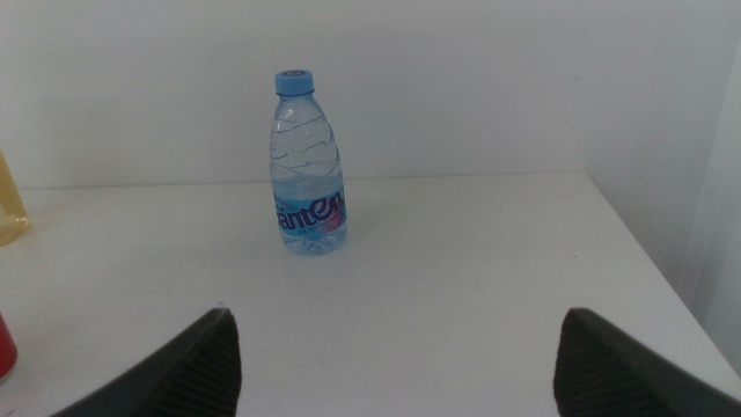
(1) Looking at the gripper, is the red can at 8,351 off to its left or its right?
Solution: Left
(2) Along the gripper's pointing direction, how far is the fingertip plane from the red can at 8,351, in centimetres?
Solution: 20.6 centimetres
